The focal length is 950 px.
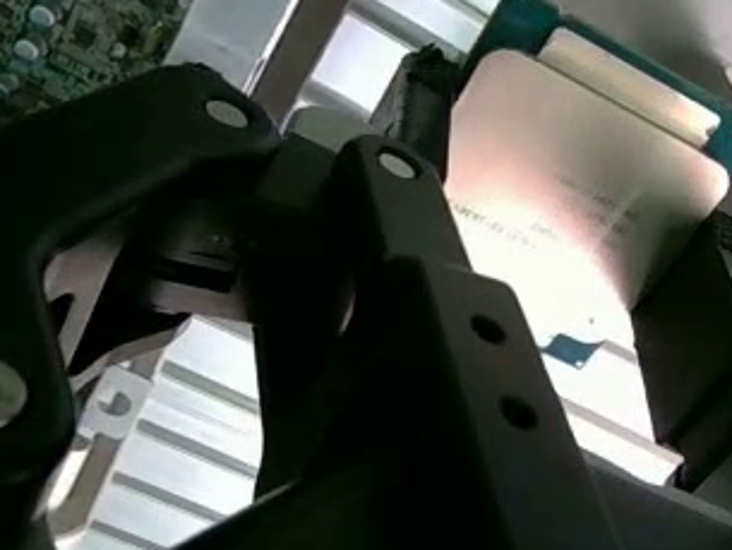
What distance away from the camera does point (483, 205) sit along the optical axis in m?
0.14

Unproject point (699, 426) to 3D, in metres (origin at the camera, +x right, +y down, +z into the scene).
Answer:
(0.046, 0.021, 0.127)

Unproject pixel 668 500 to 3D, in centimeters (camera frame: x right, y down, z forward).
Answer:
(2.8, 2.1, 8.7)

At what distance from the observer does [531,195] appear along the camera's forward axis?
0.470 ft

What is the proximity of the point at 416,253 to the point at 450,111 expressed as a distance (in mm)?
46

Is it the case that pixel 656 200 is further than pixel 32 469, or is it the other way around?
pixel 656 200

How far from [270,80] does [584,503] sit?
29.3cm

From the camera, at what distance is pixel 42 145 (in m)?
0.10

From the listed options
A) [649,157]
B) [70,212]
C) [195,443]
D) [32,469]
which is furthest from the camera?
[195,443]

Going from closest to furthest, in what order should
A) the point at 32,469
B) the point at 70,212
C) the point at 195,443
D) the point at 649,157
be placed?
1. the point at 32,469
2. the point at 70,212
3. the point at 649,157
4. the point at 195,443

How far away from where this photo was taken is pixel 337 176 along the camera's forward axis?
115mm

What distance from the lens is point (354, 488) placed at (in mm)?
77

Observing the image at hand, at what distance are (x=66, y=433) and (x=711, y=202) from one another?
10.8 cm

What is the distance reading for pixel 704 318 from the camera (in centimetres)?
13.4

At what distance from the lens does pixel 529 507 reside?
0.07 metres

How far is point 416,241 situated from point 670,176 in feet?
0.20

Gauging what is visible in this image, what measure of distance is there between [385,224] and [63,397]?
0.04 metres

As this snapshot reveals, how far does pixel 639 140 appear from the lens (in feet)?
0.46

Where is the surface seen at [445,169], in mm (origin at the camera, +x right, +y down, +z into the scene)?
(11, -14, 129)

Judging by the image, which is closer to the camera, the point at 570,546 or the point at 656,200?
the point at 570,546

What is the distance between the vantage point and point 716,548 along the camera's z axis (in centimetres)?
8.3

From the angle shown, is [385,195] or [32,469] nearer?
[32,469]

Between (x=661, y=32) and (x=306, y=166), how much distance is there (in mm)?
256
